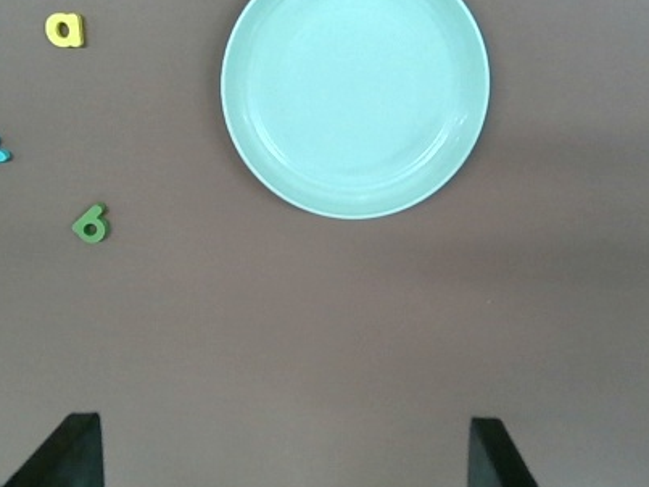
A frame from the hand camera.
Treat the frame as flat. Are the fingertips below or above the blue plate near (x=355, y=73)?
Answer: Below.
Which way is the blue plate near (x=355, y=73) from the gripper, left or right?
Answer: Right.
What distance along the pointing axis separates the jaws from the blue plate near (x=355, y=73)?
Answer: 12.9 inches.
